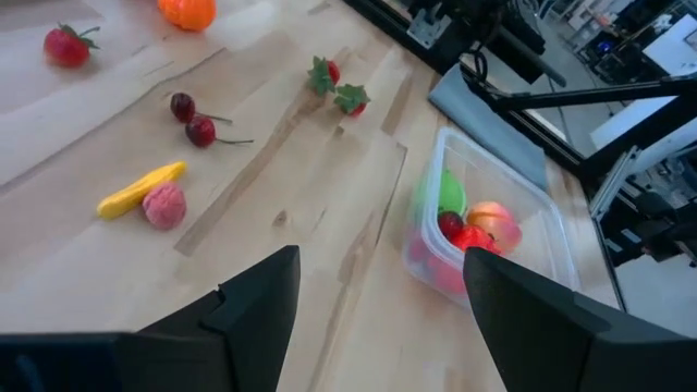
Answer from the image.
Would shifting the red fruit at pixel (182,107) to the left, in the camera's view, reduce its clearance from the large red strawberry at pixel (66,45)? yes
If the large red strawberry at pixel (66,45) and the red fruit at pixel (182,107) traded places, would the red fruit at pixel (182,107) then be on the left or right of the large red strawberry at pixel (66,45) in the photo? left
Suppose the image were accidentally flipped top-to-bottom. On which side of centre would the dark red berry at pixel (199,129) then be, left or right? left
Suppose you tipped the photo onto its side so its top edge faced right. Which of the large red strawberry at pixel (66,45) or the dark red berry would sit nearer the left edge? the dark red berry
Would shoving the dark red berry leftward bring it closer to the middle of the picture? no
